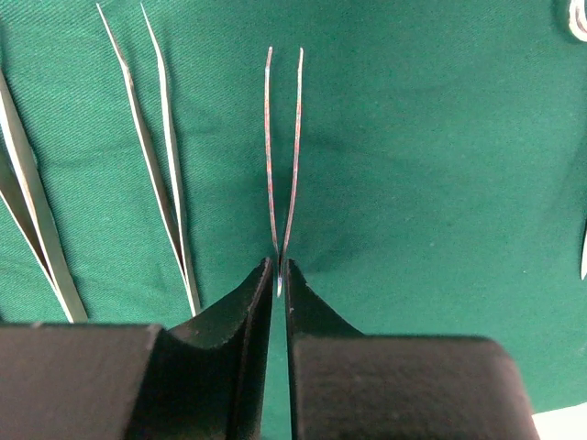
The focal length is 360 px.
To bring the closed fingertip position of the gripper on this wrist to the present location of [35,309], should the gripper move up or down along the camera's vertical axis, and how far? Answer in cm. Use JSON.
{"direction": "down", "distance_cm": 1.8}

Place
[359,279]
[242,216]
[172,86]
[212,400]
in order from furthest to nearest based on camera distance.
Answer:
1. [359,279]
2. [242,216]
3. [172,86]
4. [212,400]

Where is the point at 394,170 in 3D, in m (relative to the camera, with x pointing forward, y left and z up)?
(0.144, -0.041, 0.021)

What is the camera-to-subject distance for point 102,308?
0.152 meters

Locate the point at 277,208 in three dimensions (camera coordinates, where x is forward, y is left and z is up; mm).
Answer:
(143, 6, 5)

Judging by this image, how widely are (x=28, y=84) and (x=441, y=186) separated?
15.2 centimetres

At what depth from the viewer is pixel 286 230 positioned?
149mm

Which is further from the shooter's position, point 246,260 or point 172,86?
point 246,260

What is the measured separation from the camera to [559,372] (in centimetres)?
23.2

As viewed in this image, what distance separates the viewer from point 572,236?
177 millimetres

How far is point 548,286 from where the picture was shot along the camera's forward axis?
0.192 metres

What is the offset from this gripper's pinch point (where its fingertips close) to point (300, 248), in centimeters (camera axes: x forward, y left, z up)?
(0.5, -0.9, 0.6)

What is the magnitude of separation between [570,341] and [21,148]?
295mm

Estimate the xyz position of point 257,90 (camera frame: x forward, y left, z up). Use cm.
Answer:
(12.1, 1.2, 4.5)

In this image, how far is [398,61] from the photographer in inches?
4.88

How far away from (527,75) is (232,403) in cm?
15.0

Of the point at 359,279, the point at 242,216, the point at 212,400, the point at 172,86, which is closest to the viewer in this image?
the point at 212,400

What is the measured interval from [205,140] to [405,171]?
0.079 m

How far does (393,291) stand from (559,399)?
180 millimetres

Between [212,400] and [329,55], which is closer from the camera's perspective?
[212,400]

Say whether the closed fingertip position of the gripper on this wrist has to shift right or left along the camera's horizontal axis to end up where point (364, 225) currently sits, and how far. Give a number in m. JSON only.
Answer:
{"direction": "right", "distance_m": 0.037}

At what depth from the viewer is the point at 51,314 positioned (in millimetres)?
149

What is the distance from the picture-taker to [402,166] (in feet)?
0.471

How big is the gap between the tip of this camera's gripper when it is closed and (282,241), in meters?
0.010

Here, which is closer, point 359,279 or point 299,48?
point 299,48

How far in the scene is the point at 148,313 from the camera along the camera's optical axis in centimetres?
15.6

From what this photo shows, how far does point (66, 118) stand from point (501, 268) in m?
0.198
